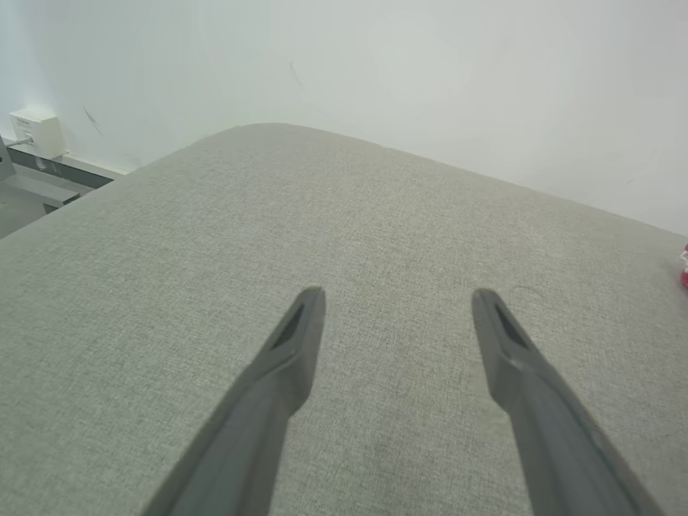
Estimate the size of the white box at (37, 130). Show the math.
Real size ~ 10.5 cm
Edges: (31, 108), (45, 156)
Size in pixels = sqrt((45 - 31)**2 + (156 - 108)**2) = 50 px
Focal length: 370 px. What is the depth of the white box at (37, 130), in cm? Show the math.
Depth = focal length * real size / size in pixels = 370 * 10.5 / 50 = 77.7 cm
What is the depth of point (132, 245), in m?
0.250
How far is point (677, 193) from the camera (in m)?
0.576
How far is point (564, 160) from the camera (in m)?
0.588
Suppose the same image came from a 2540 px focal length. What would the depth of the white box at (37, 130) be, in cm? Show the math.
Depth = focal length * real size / size in pixels = 2540 * 10.5 / 50 = 533.4 cm
